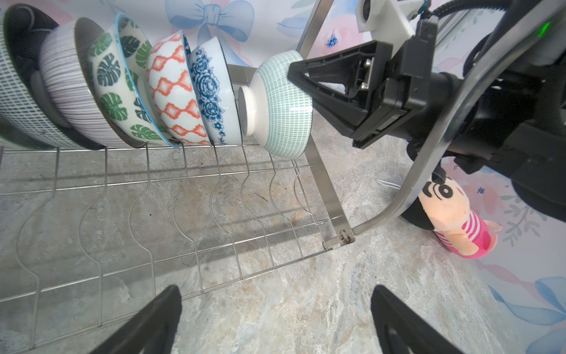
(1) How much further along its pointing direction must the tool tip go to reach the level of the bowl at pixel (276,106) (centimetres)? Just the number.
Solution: 14.2
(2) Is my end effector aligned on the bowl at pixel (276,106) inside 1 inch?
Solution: no
